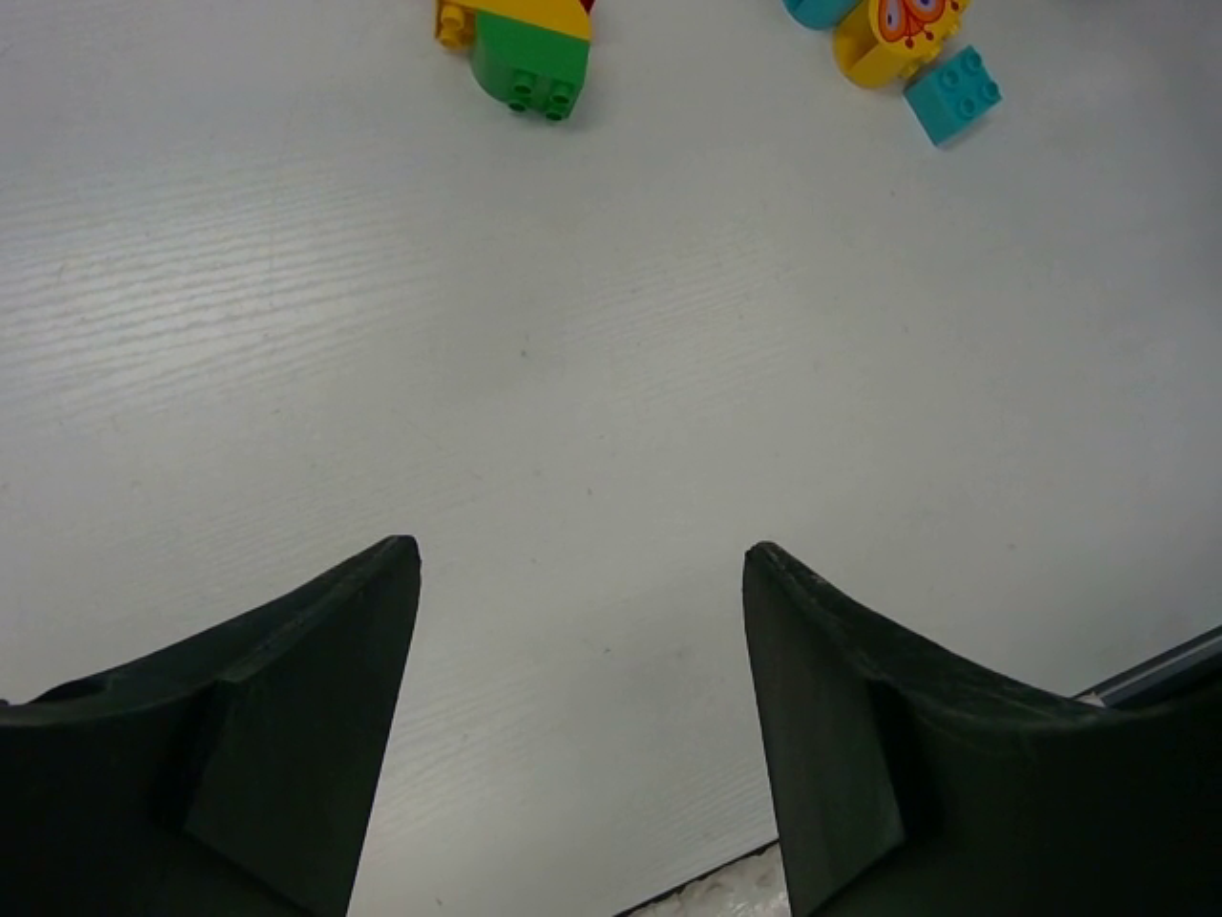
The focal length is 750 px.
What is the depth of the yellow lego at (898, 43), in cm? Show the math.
True span ≈ 4.9 cm
Endpoints: (833, 43), (942, 43)
Span in the image = 942 − 833 = 109 px
Depth = focal length × true span ÷ span in the image = 750 × 4.9 ÷ 109 = 33.7 cm
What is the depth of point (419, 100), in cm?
31.6
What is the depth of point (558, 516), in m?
0.334
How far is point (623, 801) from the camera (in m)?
0.345
